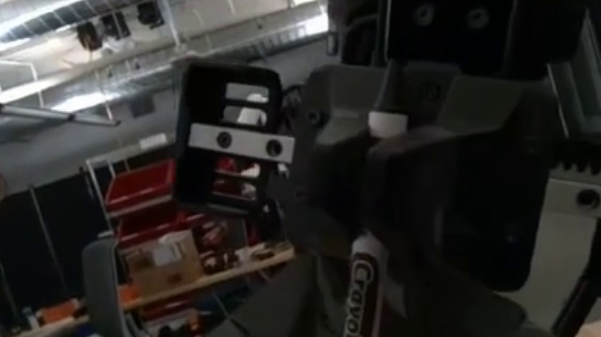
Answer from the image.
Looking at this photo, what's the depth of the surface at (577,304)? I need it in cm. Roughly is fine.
Approx. 54 cm
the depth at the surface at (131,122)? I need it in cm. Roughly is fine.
Approx. 494 cm
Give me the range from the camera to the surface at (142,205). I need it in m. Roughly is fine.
Approx. 3.88 m
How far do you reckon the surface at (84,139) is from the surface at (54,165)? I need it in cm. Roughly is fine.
Approx. 37 cm
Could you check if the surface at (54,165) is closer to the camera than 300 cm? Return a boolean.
False
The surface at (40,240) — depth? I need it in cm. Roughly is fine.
Approx. 419 cm
